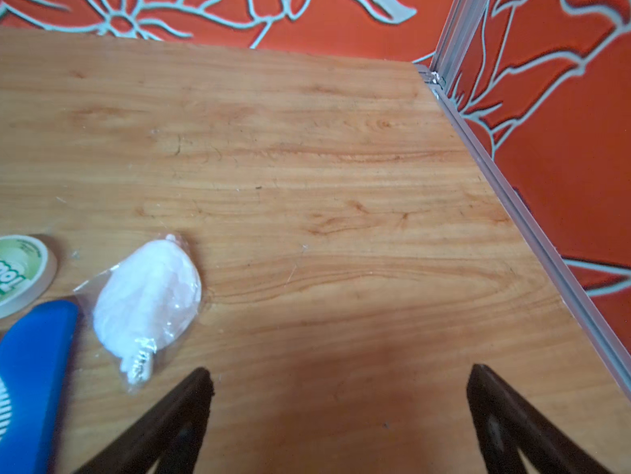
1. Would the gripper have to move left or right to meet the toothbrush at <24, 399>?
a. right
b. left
b. left
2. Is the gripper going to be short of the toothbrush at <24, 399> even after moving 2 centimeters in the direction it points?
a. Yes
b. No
b. No
